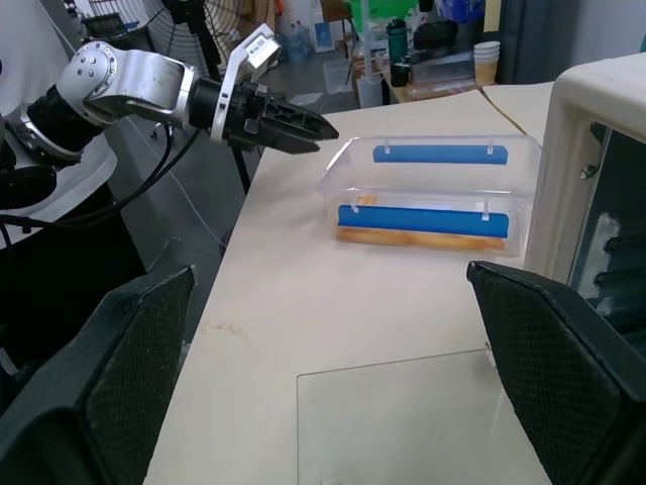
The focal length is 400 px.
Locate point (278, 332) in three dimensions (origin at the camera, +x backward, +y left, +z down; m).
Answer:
(-0.315, 0.030, 0.073)

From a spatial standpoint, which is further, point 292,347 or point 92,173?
point 92,173

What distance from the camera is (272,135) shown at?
404mm

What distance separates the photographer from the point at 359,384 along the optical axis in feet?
0.858

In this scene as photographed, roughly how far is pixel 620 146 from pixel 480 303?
120 mm

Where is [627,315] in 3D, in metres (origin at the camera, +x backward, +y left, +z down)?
(-0.211, -0.167, 0.040)

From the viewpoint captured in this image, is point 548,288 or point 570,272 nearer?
point 548,288

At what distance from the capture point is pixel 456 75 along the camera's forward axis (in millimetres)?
1052

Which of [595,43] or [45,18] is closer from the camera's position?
[45,18]

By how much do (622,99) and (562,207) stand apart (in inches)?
2.40

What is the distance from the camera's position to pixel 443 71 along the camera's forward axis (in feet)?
3.434

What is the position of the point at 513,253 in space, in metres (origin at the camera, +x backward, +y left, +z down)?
(-0.334, -0.166, 0.011)

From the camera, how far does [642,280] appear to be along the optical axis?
7.82 inches

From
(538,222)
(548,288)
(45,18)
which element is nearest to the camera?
(548,288)

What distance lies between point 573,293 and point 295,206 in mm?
408

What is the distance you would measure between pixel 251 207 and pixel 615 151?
14.77 inches

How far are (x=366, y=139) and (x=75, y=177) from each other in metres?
0.477

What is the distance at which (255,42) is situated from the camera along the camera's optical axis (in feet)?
1.287

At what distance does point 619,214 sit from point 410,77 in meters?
0.994

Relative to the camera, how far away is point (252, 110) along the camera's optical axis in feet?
1.275

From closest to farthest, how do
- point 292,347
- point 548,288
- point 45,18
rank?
point 548,288, point 292,347, point 45,18

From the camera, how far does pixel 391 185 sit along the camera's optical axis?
0.468 meters

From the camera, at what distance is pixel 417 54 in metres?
1.037
